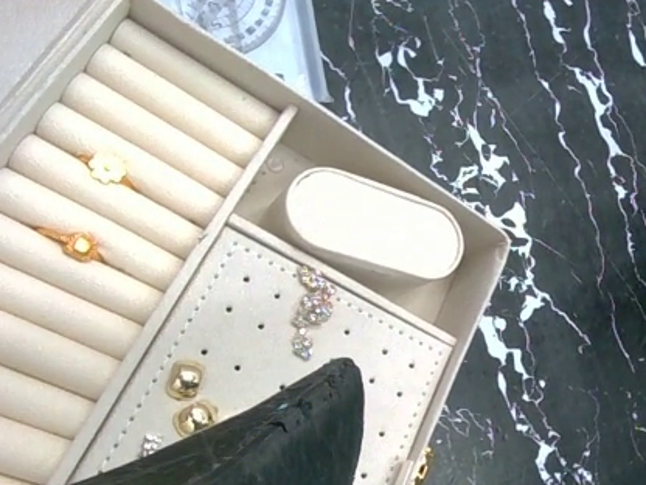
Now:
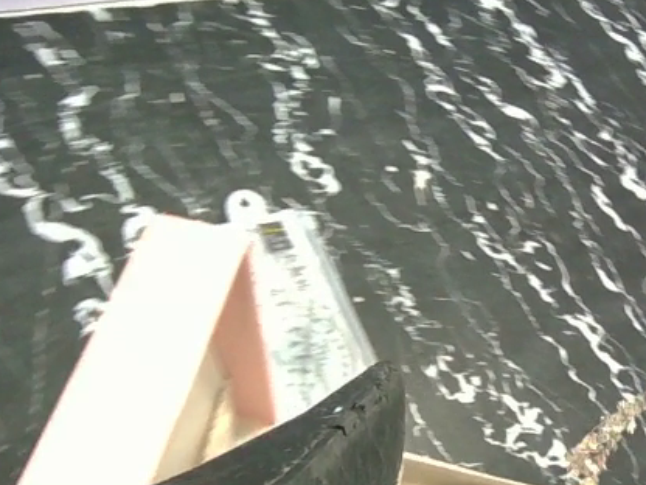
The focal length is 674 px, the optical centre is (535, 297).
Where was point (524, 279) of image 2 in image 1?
[537, 3]
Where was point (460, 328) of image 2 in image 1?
[438, 25]
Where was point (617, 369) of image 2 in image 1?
[615, 152]
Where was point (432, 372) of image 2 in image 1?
[386, 62]
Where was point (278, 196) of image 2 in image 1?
out of view
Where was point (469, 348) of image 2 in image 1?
[442, 53]
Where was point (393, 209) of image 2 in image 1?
out of view
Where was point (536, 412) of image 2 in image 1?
[503, 161]
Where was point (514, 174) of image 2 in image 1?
out of view
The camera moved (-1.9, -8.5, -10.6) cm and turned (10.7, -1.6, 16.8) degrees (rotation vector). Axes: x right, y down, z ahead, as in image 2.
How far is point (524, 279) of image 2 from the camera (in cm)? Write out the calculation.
Match in image 1: (537, 3)
Lens distortion: small
Without the rotation = (537, 3) rotated by (-10.7, 1.6, -16.8) degrees = (493, 150)
Parallax in y = 150 - 279 = -129 px
Pixels from centre = 150 - 297 = -147 px
Depth = (focal length × move down - pixels from centre × move ahead) / parallax = (674 × (-8.5) - (-147) × (-10.6)) / (-129) = (-5729 - 1558.2) / (-129) = -7287.2 / (-129) = 56.5 cm
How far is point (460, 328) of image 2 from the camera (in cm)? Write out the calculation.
Match in image 1: (438, 25)
Lens distortion: small
Without the rotation = (438, 25) rotated by (-10.7, 1.6, -16.8) degrees = (409, 196)
Parallax in y = 196 - 328 = -132 px
Pixels from centre = 196 - 297 = -101 px
Depth = (focal length × move down - pixels from centre × move ahead) / parallax = (674 × (-8.5) - (-101) × (-10.6)) / (-132) = (-5729 - 1070.6) / (-132) = -6799.6 / (-132) = 51.5 cm
